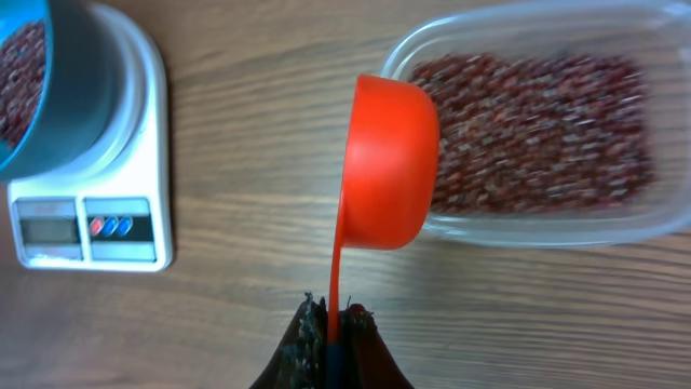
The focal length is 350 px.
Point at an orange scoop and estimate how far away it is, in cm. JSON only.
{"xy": [380, 183], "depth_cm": 10.1}
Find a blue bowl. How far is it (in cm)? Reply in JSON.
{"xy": [78, 96], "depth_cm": 21.7}
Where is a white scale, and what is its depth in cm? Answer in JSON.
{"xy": [90, 209], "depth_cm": 29.1}
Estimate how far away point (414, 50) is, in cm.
18.5
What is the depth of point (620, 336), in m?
0.226
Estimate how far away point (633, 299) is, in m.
0.225
